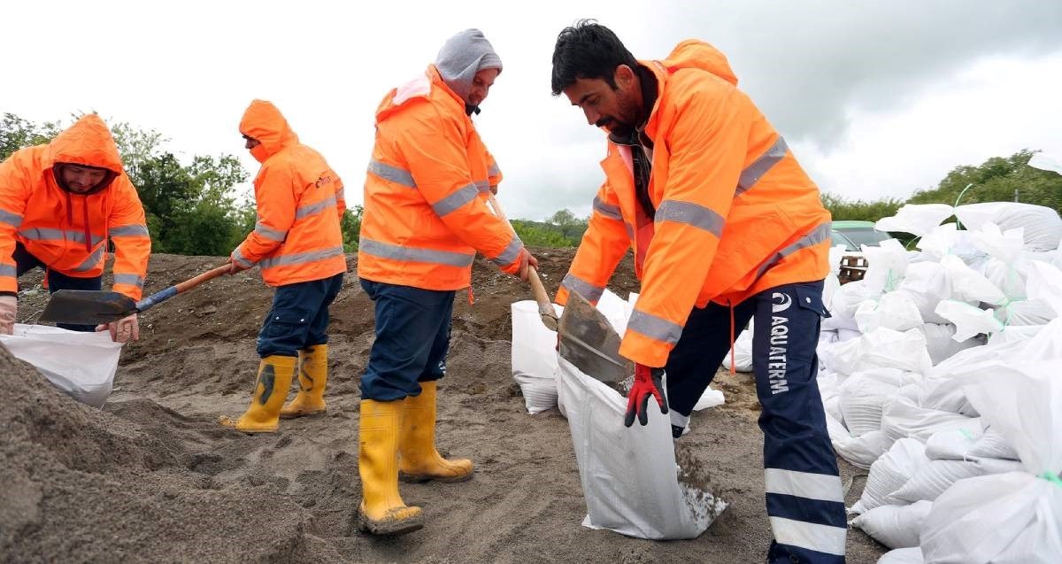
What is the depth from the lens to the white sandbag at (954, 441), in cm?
226.4
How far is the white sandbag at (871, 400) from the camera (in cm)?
323.2
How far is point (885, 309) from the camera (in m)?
3.83
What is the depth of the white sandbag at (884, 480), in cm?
246.5
